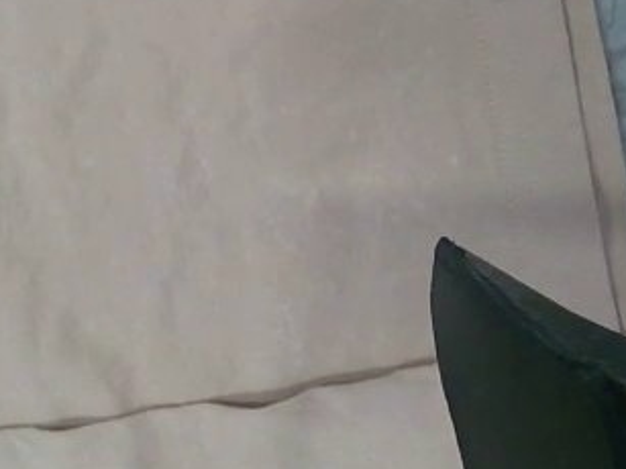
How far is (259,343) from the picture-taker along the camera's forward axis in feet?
0.842

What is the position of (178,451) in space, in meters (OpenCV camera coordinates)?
(-0.045, 0.072, 0.272)

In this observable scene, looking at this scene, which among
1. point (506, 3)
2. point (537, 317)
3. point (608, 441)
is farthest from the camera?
point (506, 3)

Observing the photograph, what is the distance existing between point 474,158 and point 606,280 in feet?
0.161

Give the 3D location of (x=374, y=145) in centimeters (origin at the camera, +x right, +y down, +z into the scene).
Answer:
(1.7, -2.6, 23.3)

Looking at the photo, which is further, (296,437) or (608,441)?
(296,437)

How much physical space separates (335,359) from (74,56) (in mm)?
125

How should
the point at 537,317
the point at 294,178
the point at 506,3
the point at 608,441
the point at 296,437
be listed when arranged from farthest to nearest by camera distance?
the point at 296,437, the point at 294,178, the point at 506,3, the point at 537,317, the point at 608,441

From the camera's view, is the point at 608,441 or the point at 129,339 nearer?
the point at 608,441

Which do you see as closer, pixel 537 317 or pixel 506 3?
pixel 537 317

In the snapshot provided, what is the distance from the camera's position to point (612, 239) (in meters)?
0.228

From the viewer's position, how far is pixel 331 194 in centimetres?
23.9

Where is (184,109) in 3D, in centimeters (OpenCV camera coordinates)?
(-3.9, -3.8, 24.1)

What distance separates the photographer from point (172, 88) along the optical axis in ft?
0.786

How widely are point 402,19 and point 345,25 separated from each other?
0.016m

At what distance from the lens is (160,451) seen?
274mm

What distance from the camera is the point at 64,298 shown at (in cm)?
26.6

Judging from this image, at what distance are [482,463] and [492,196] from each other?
0.388 feet

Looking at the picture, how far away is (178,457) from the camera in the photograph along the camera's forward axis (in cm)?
27.3

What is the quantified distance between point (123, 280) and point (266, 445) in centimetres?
7.0

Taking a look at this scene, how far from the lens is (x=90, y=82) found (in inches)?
9.61

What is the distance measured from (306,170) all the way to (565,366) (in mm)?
152

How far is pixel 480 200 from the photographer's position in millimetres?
231
